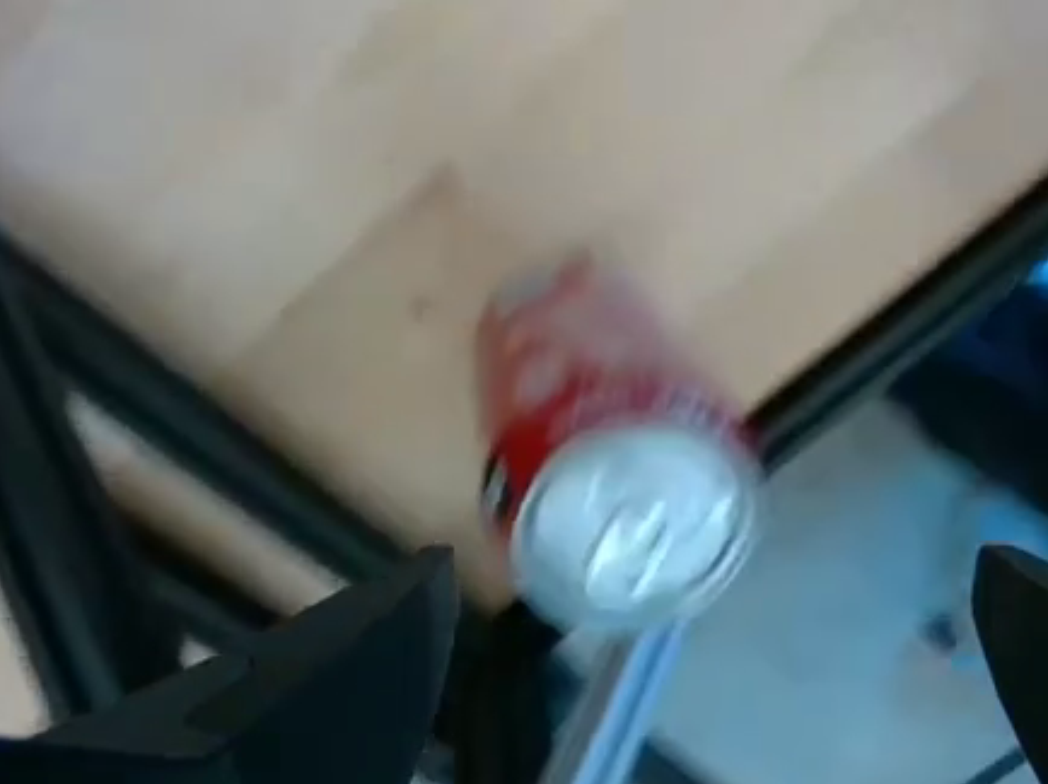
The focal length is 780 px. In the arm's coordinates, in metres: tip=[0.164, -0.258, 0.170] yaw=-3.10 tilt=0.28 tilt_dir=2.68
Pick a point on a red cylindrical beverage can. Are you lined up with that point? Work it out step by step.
Red cylindrical beverage can: at (592, 478)
Going straight down, the gripper lands at: (581, 344)
Error right in the image: about -0.004 m
Error up in the image: about -0.021 m
Image right, in the arm's axes = (cos(yaw), sin(yaw)) = (cos(-3.10), sin(-3.10)) = (-0.999, -0.042)
Image up, in the arm's axes = (-sin(yaw), cos(yaw)) = (0.042, -0.999)
Move = error right * image right + error up * image up = -0.004 * (-0.999, -0.042) + (-0.021) * (0.042, -0.999) = (0.003, 0.021) m
Target = tip + move = (0.164, -0.258) + (0.003, 0.021) = (0.167, -0.237) m
Distance to move = sqrt(0.003^2 + 0.021^2) = 0.021 m
Lined up (within 0.02 m)? 0.021 >= 0.02, so no
